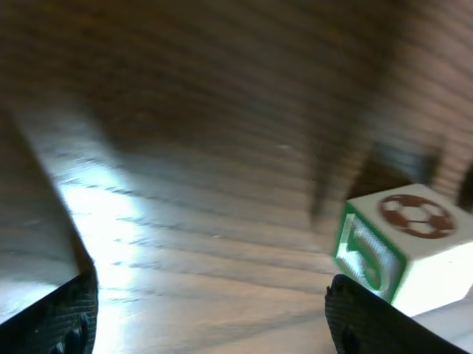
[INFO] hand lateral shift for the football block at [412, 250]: Right: 0.06 m.
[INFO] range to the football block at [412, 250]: 0.09 m.
